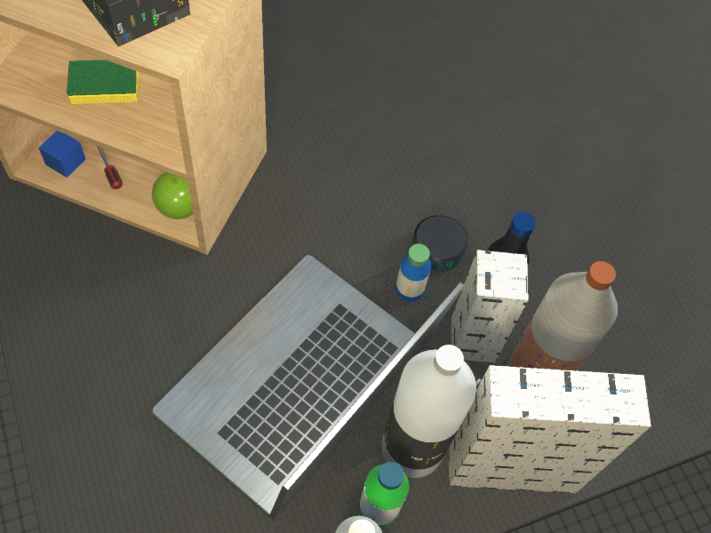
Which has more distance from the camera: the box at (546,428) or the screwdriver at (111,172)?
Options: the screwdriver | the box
the screwdriver
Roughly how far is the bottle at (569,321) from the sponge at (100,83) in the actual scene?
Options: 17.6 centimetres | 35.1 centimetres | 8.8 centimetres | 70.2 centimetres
70.2 centimetres
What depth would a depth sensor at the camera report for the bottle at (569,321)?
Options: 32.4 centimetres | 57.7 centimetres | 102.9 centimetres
102.9 centimetres
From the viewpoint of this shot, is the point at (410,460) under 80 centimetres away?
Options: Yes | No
No
